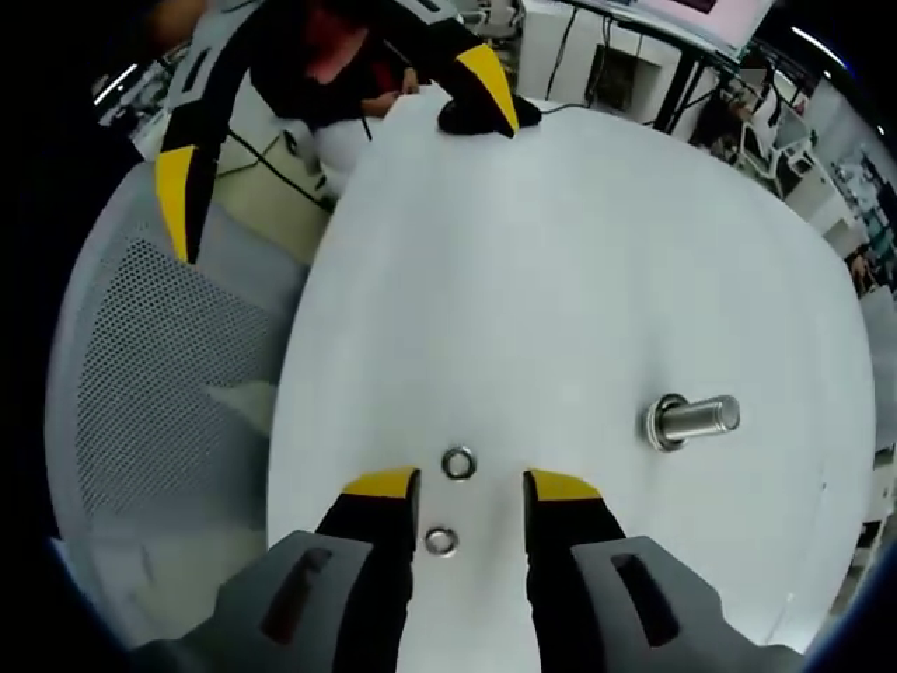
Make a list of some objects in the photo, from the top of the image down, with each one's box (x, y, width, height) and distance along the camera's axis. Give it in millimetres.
- black computer mouse: [439, 95, 103, 40], 225 mm
- white office chair: [282, 118, 101, 80], 615 mm
- silver metal bolt: [645, 394, 95, 59], 128 mm
- small metal nut: [645, 394, 43, 59], 140 mm
- small metal nut: [441, 446, 36, 35], 152 mm
- small metal nut: [425, 526, 33, 32], 137 mm

